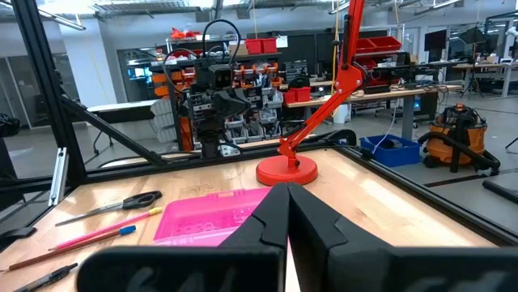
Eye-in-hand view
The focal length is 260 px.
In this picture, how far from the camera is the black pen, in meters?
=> The black pen sits about 0.359m away.
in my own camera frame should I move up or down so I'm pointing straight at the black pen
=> Should be down.
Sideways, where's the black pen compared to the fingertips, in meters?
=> Maybe 0.286m to the left.
